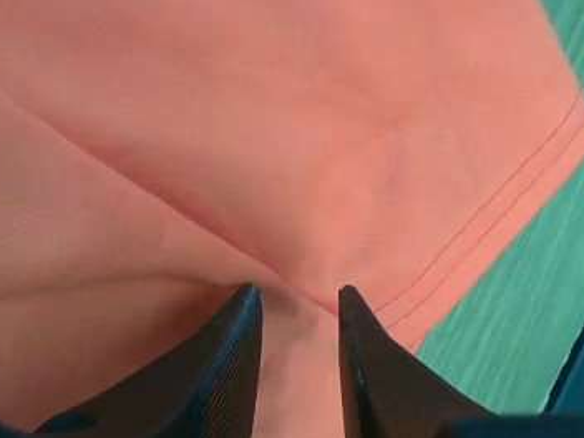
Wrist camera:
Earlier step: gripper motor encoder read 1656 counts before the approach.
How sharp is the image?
Somewhat soft and blurry.
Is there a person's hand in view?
No, there isn't.
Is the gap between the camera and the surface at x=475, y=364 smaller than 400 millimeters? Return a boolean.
True
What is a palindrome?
A palindrome is a word or phrase that reads the same forwards and backwards.
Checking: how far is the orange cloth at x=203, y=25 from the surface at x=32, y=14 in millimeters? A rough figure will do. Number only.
34
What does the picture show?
Two dark gripper fingers are over a creased, salmon-orange cloth with a stitched hem, lying on a green surface.
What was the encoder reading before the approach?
The encoder read 1656 counts before the approach.
